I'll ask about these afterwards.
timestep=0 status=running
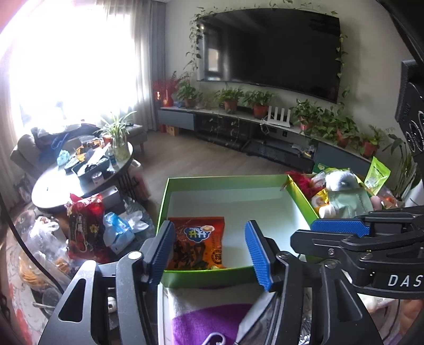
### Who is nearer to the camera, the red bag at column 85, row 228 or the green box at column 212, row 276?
The green box, by the look of it.

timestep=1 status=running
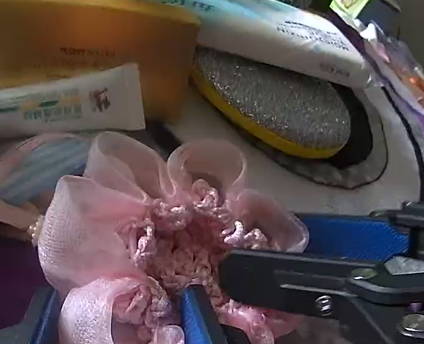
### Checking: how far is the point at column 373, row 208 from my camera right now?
About 0.21 m.

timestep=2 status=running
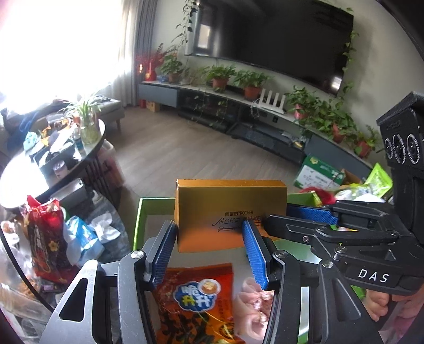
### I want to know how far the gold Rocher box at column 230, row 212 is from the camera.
It's roughly 0.12 m from the lens.

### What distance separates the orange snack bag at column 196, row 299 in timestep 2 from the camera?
About 0.14 m.

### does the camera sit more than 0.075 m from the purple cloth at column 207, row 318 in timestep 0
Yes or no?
Yes

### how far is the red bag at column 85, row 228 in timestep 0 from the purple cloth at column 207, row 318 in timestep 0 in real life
The distance is about 0.42 m.

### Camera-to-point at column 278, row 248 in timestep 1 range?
Roughly 0.14 m.

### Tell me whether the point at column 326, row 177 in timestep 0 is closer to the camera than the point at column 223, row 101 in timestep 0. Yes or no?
Yes

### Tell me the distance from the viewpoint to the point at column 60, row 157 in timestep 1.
Close to 0.13 m.

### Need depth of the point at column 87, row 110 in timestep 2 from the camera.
Depth: 0.48 m.

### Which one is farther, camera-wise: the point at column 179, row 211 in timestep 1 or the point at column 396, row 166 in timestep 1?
The more distant is the point at column 396, row 166 in timestep 1.

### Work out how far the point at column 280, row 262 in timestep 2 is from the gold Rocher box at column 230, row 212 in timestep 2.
They're about 0.05 m apart.

